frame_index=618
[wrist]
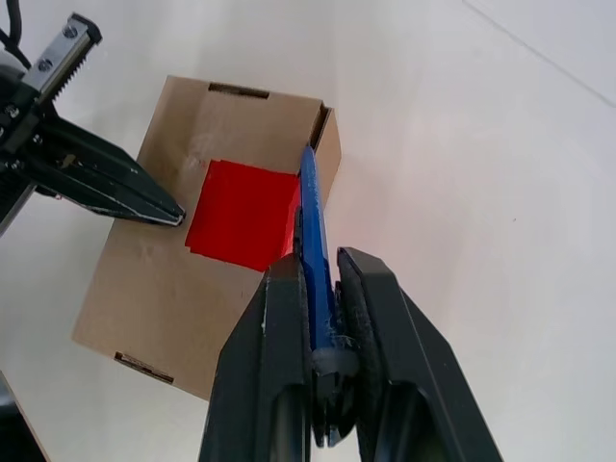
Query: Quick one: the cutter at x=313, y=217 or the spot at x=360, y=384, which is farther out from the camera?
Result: The cutter at x=313, y=217.
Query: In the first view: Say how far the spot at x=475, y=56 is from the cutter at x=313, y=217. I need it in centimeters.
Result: Around 18.8 cm.
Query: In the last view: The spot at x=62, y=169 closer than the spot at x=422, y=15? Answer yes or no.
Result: Yes.
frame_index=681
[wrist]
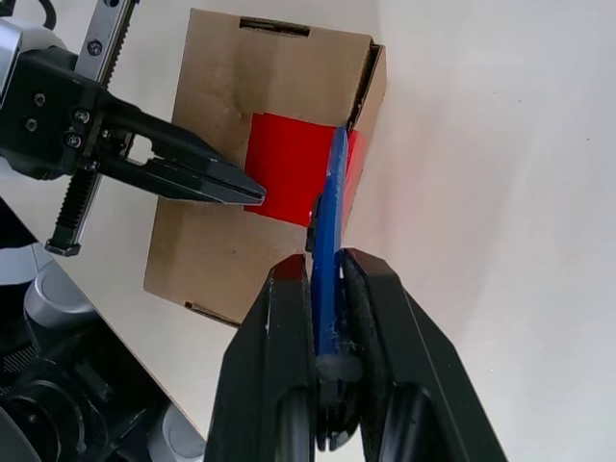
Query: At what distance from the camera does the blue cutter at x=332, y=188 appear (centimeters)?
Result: Around 10.7 cm.
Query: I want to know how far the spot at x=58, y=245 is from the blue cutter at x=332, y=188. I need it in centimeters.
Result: Around 14.2 cm.
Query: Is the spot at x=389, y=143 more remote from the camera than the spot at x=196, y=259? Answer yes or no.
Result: Yes.
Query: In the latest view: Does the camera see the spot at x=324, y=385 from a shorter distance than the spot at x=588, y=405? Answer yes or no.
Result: Yes.
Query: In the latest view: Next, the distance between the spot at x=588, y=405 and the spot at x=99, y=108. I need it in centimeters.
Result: Around 28.7 cm.
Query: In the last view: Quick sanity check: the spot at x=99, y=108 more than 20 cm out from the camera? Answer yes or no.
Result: No.
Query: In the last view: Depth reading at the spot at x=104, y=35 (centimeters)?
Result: Around 15.4 cm.
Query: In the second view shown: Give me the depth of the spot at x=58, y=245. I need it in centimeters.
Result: Around 17.7 cm.
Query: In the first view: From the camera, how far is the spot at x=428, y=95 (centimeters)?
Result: Around 22.8 cm.
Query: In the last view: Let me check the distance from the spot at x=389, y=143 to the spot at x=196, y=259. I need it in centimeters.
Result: Around 12.7 cm.
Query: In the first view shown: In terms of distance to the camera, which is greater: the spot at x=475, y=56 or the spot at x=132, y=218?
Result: The spot at x=475, y=56.
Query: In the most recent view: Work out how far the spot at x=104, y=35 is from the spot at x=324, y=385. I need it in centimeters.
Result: Around 16.2 cm.
